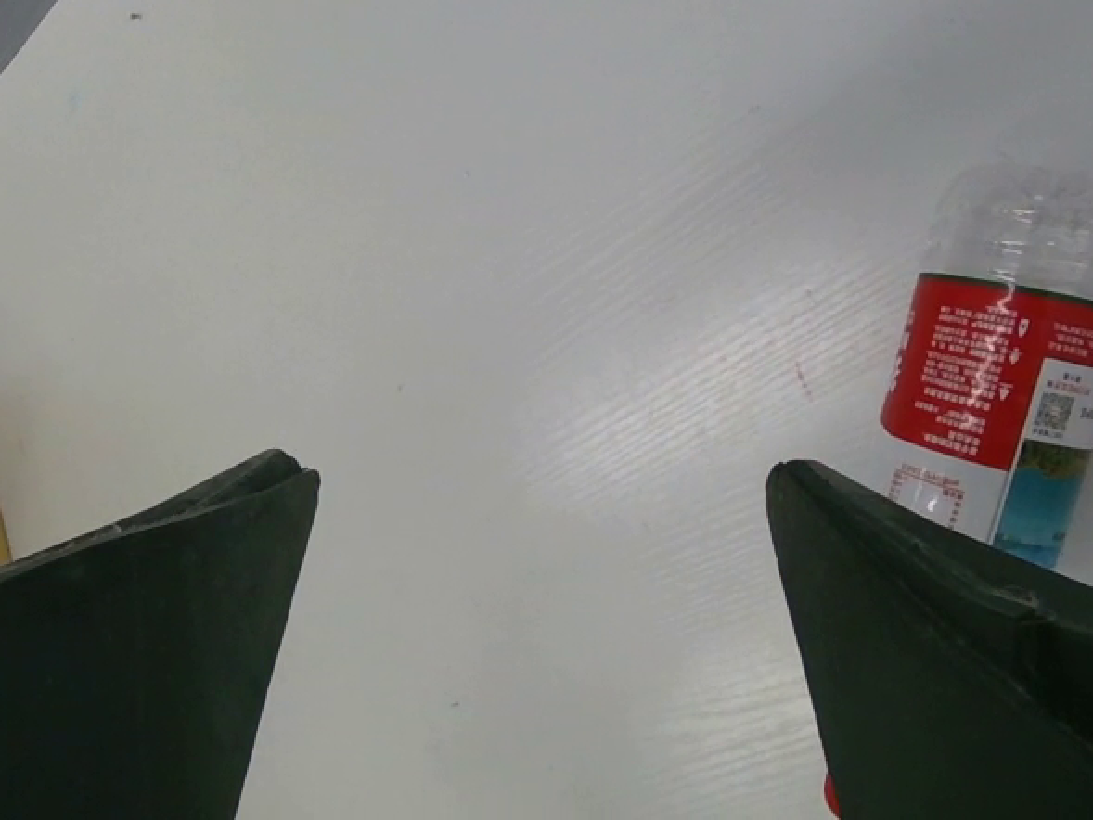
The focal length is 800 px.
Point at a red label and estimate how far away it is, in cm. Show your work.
Pixel: (986, 327)
Edges: (979, 463), (1027, 290)
Size in the image = sqrt((1027 - 979)^2 + (463 - 290)^2) = 180 px
True size: about 5.3 cm
Depth = focal length * true size / size in the image = 800 * 5.3 / 180 = 23.6 cm
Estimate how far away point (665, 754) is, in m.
0.35
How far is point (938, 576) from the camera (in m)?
0.09
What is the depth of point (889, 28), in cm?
30.6
